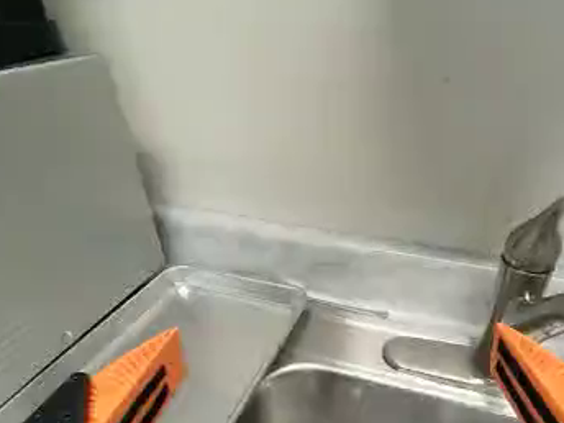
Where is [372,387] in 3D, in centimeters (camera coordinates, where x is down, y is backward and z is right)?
(20.7, -43.3, 10.6)

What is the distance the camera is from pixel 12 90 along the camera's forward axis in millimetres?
402

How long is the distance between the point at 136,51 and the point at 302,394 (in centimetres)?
48.0

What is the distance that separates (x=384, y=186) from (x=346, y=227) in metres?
0.082

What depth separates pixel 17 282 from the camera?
423mm

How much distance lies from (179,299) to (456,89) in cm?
46.6

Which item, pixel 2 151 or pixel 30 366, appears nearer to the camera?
pixel 2 151

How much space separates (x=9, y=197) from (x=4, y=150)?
4.4 cm

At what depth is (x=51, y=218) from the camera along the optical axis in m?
0.450

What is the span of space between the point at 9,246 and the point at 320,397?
367mm

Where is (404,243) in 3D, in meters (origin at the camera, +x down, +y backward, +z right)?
(0.044, -0.506, 0.164)

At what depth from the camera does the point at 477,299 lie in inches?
18.52

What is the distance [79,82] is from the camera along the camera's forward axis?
0.464 meters

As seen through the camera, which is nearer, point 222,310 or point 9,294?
point 9,294

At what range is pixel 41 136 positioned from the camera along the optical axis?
1.416ft

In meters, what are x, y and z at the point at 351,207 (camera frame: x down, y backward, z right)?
(-0.004, -0.518, 0.094)

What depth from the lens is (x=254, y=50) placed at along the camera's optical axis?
0.481 meters

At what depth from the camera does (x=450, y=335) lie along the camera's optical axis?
1.557 feet

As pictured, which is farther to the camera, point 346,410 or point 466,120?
point 346,410

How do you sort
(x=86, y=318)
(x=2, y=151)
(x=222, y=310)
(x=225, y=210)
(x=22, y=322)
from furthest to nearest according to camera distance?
(x=225, y=210) > (x=222, y=310) > (x=86, y=318) > (x=22, y=322) > (x=2, y=151)

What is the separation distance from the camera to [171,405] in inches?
16.85

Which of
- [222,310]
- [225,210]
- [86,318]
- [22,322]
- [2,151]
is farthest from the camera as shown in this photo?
[225,210]

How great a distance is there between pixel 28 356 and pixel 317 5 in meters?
0.481
